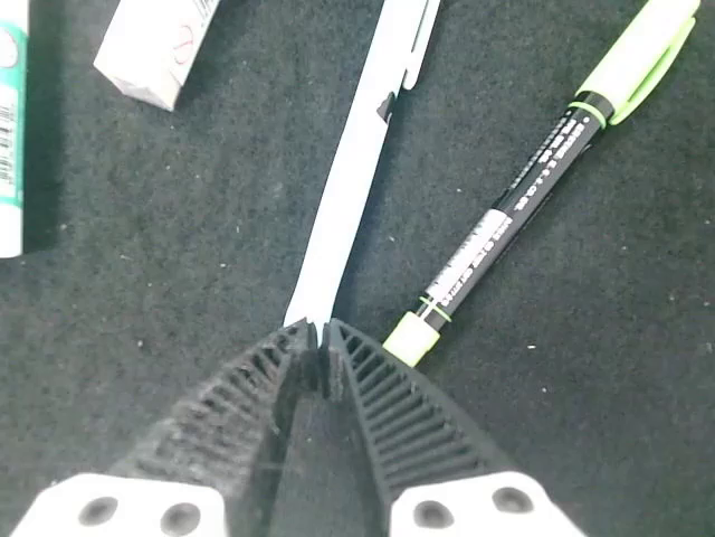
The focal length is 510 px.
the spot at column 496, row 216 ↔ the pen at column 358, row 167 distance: 3.8 cm
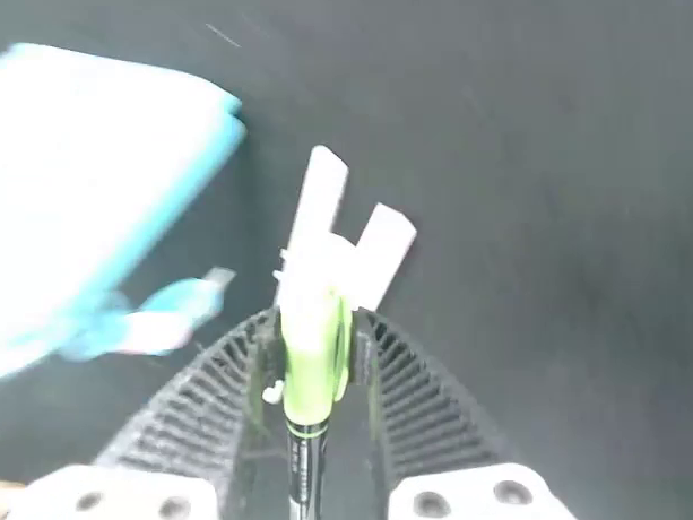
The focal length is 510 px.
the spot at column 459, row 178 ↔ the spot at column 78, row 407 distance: 26.3 cm
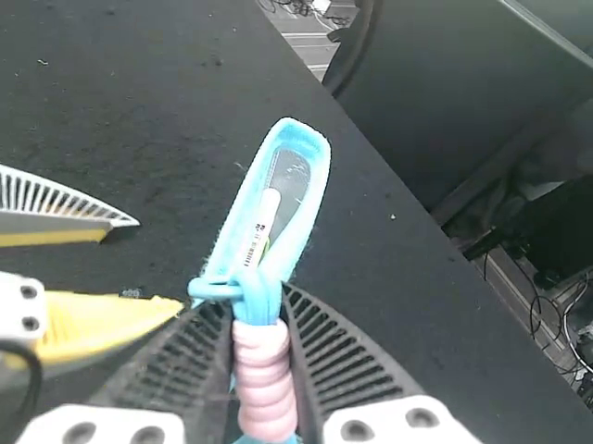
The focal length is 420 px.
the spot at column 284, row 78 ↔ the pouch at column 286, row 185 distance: 43.2 cm
